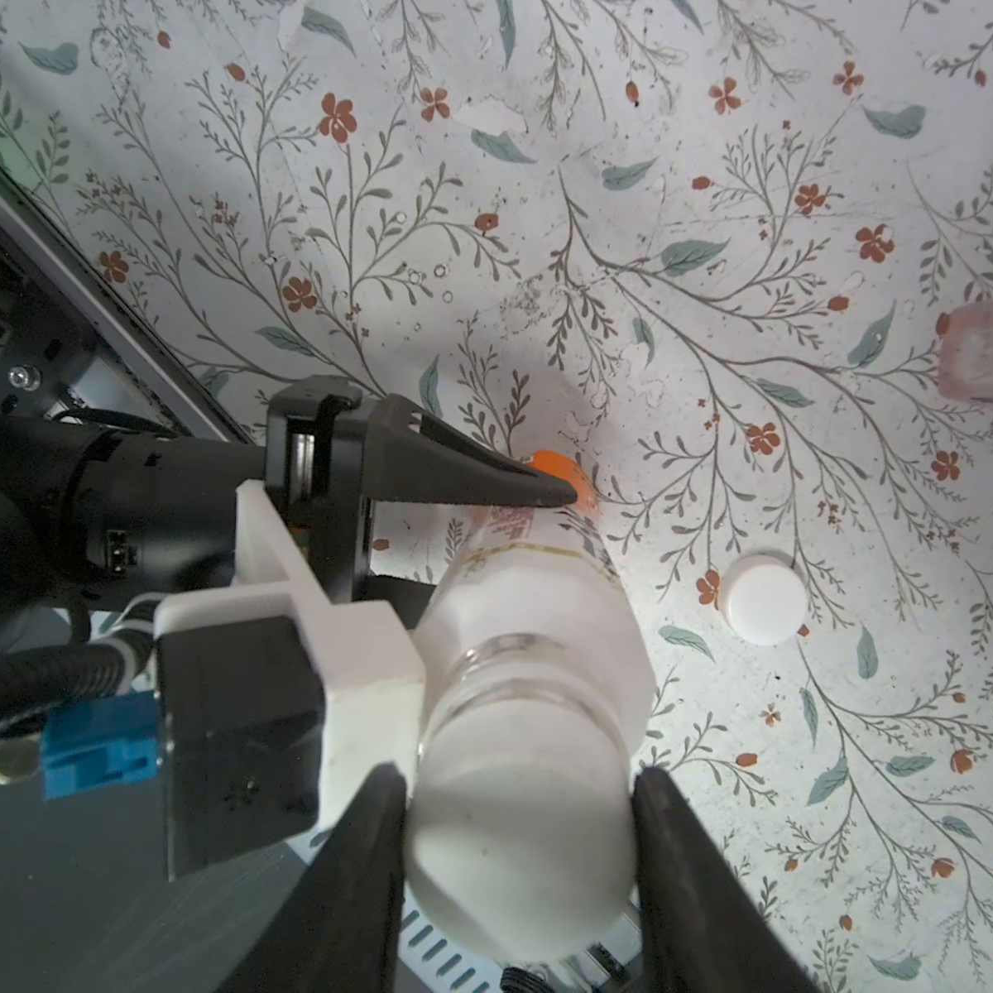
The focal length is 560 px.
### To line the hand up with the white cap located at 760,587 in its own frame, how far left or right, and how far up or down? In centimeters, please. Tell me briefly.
You'd move 11.4cm right and 7.2cm down.

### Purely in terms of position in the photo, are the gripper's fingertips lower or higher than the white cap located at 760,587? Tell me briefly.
The gripper's fingertips are lower in the photo.

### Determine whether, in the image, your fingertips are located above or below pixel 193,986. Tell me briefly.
In the image, the fingertips are above pixel 193,986.

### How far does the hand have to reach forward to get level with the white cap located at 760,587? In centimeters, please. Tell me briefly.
About 15.7cm.

